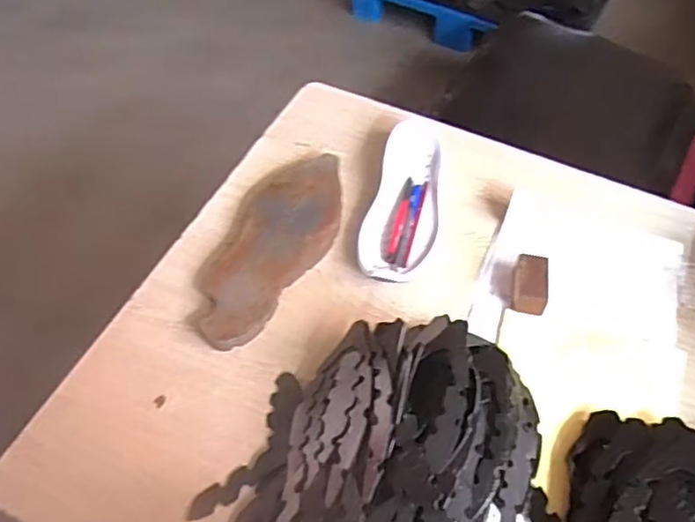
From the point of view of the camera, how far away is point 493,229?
78.3 cm

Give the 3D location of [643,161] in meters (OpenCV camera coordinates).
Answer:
(0.781, -0.262, 1.551)

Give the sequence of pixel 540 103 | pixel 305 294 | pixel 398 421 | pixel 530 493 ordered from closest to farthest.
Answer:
pixel 398 421 → pixel 530 493 → pixel 305 294 → pixel 540 103

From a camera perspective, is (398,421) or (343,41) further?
(343,41)

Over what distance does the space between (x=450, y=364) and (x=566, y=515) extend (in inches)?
7.23

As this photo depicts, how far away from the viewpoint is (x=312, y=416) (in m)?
0.605

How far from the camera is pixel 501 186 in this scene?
806mm

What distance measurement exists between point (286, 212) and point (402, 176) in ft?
0.527

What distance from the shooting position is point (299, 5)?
2.274m

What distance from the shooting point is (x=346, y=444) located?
0.558 metres

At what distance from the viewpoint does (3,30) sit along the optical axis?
2.192 m

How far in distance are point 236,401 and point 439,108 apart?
1.205m

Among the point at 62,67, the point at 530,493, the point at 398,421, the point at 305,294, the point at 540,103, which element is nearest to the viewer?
the point at 398,421

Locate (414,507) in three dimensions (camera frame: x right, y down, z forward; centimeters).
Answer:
(5.6, 20.4, 50.1)

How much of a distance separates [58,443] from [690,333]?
0.699m

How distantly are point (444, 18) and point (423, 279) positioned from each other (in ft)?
5.502

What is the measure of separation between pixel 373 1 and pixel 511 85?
841 millimetres

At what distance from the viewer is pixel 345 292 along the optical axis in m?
0.722

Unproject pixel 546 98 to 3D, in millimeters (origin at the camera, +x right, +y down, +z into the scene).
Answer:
(546, -446, 1631)

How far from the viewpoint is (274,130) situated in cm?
88.6

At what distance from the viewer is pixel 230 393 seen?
25.78 inches

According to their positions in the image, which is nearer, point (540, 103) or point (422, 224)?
point (422, 224)

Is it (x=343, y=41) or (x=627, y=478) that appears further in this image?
(x=343, y=41)
